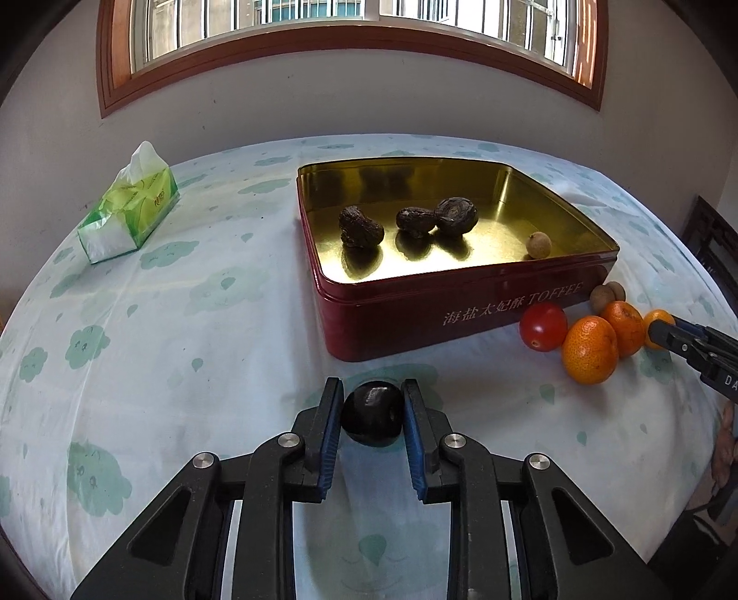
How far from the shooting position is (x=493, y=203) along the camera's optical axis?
0.296m

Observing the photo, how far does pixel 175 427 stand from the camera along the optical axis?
4.46 inches

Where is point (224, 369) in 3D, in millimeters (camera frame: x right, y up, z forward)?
(-81, -31, 140)

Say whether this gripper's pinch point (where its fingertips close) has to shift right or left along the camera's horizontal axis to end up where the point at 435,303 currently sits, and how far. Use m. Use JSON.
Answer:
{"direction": "right", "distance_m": 0.031}

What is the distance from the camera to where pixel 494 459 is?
74mm

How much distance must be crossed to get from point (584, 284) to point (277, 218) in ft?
0.899

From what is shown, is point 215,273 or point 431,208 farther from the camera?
point 431,208

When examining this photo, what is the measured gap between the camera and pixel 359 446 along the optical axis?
0.117 meters

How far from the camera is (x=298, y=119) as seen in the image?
55.5 centimetres

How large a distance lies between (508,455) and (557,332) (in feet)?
0.249

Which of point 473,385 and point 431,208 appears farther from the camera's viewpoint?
point 431,208

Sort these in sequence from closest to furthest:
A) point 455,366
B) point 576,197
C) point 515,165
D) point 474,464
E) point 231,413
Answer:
point 474,464
point 231,413
point 455,366
point 576,197
point 515,165

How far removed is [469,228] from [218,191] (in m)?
0.320

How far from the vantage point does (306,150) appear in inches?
17.17

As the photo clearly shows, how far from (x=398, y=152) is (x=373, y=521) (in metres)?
0.498

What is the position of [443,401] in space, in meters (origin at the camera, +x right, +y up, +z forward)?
(0.037, -0.044, 0.133)

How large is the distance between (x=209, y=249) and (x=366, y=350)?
0.593 ft

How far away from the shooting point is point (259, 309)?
6.75 inches

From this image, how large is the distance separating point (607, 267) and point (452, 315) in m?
0.150

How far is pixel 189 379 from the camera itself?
134 millimetres

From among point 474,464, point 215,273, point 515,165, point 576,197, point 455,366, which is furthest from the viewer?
point 515,165

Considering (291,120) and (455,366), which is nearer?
(455,366)

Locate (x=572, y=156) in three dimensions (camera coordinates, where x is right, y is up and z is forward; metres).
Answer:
(0.690, 0.533, 0.677)

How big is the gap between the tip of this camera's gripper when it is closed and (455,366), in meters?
0.049

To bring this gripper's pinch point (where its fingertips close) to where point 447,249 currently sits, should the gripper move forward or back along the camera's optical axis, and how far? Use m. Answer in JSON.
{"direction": "forward", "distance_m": 0.093}

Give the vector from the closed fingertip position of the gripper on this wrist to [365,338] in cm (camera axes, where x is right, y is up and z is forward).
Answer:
(-0.2, 2.2, 0.5)

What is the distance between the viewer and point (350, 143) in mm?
464
